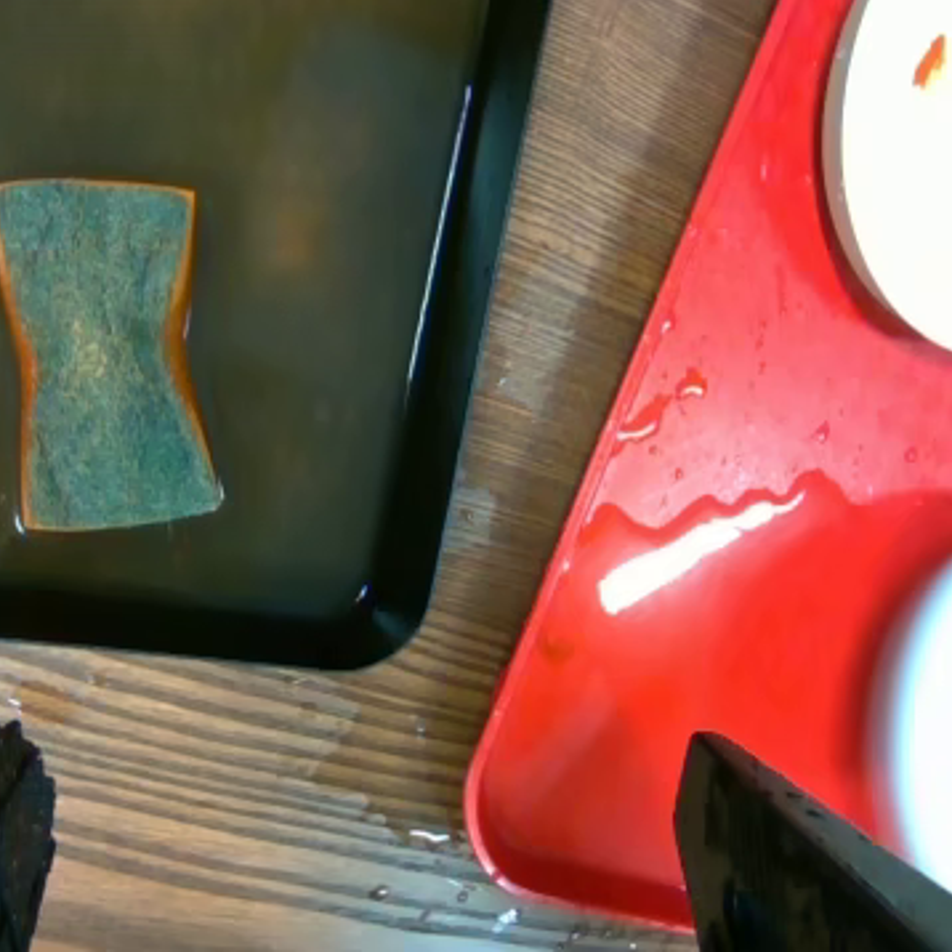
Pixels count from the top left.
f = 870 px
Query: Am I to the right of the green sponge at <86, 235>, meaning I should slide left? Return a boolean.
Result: true
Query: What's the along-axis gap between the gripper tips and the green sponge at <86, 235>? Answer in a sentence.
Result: The axial distance from the jaws to the green sponge at <86, 235> is 15.5 cm.
